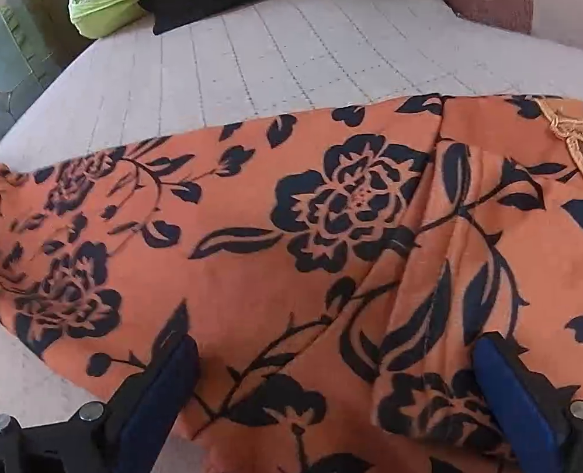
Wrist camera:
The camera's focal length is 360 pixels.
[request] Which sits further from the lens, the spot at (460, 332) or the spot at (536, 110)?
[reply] The spot at (536, 110)
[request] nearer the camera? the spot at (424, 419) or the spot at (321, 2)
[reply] The spot at (424, 419)
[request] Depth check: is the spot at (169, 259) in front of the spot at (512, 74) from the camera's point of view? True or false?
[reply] True
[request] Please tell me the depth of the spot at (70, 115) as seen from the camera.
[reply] 12.3 in
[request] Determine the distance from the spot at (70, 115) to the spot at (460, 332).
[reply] 15.5 in
